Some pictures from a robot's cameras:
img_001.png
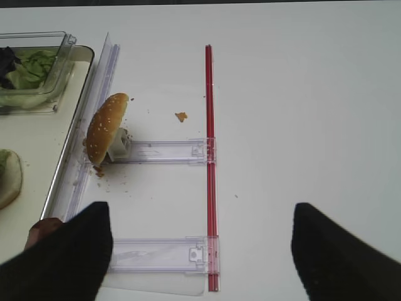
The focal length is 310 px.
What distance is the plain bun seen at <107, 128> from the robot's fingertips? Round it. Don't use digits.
Twenty-four centimetres
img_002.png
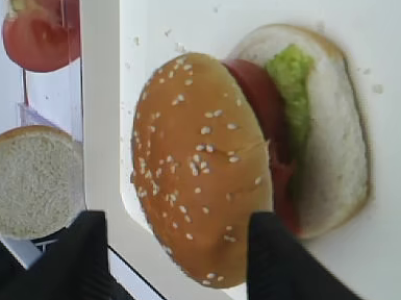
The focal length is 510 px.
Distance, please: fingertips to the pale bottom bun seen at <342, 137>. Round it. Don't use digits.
Nine centimetres
